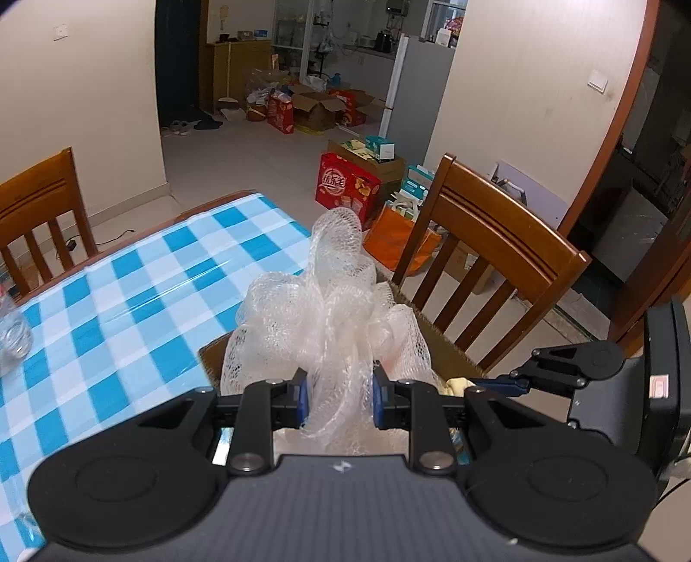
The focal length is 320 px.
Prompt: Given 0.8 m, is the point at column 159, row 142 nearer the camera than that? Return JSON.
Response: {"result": false}

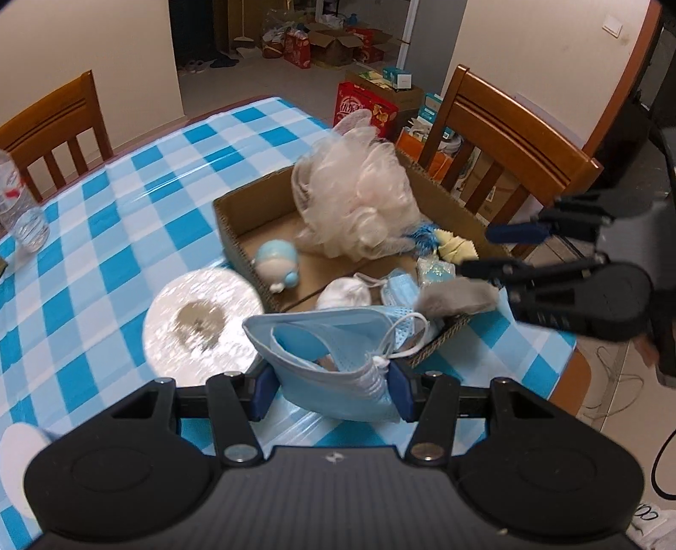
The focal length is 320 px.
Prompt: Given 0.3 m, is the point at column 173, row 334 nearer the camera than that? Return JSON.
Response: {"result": true}

